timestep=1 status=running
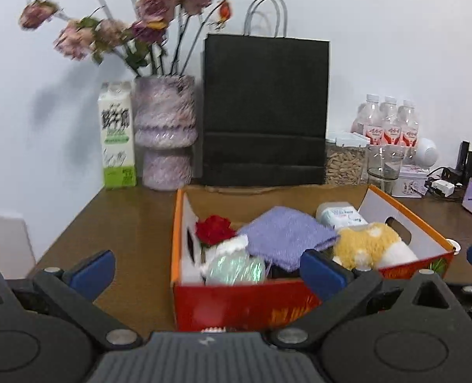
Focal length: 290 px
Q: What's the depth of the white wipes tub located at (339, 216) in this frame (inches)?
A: 17
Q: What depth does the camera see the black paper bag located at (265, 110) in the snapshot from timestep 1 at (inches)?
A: 22
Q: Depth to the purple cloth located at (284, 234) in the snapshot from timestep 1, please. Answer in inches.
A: 15
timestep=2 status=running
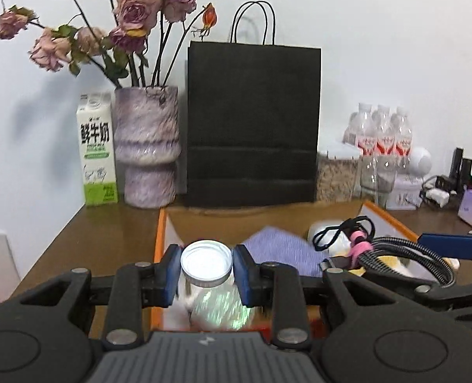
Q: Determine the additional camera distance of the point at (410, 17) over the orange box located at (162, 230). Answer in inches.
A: 9
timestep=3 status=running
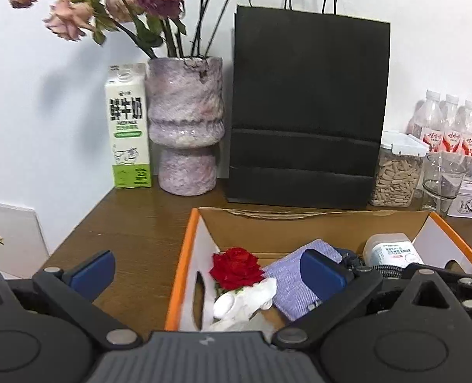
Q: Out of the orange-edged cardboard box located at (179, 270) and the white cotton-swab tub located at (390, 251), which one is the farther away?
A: white cotton-swab tub
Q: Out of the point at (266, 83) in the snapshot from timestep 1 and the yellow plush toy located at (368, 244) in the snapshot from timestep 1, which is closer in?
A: yellow plush toy located at (368, 244) in the snapshot from timestep 1
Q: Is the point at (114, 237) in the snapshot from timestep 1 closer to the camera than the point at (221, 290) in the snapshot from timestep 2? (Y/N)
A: N
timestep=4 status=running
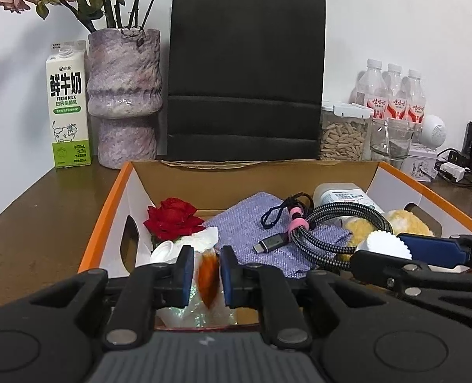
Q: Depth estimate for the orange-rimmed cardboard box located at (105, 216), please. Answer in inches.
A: 8
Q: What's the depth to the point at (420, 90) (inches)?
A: 22
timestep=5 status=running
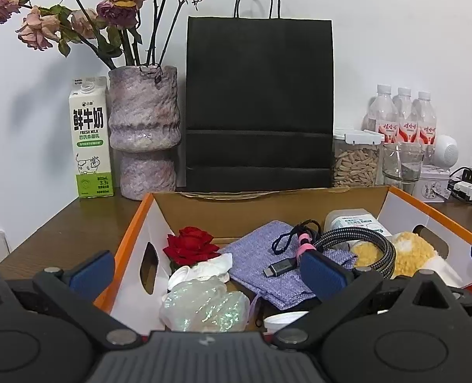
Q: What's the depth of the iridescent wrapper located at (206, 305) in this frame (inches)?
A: 7
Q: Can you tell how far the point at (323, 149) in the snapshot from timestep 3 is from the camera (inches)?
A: 18
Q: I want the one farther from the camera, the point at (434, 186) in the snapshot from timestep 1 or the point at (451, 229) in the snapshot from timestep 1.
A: point at (434, 186) in the snapshot from timestep 1
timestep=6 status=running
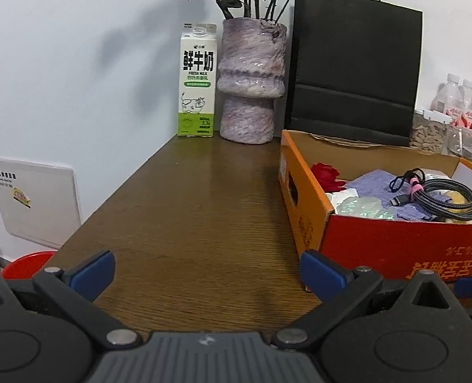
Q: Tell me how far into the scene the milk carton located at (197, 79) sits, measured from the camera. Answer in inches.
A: 21
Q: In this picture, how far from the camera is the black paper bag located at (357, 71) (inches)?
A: 19
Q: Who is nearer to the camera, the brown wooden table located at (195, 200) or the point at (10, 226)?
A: brown wooden table located at (195, 200)
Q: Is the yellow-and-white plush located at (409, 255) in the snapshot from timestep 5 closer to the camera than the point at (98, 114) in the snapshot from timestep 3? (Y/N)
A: Y
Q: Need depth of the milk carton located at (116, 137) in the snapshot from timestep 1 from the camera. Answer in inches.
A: 23
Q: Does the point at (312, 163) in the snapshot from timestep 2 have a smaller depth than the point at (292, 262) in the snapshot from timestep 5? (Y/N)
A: N
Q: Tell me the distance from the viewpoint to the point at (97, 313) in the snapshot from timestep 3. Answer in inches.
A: 3
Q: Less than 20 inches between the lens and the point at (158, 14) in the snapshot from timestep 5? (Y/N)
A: Y
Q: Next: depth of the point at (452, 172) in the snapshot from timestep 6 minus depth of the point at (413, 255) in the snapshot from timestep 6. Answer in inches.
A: 8
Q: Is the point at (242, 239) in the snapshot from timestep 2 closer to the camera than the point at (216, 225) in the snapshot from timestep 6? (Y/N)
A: N
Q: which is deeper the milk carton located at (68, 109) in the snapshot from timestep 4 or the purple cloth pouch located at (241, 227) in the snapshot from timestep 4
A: milk carton
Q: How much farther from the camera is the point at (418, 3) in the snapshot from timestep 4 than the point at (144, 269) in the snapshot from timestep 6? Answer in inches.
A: 10
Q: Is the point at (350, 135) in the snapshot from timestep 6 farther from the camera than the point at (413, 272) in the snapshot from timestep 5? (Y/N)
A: Y
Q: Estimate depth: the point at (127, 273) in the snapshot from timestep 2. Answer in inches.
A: 4
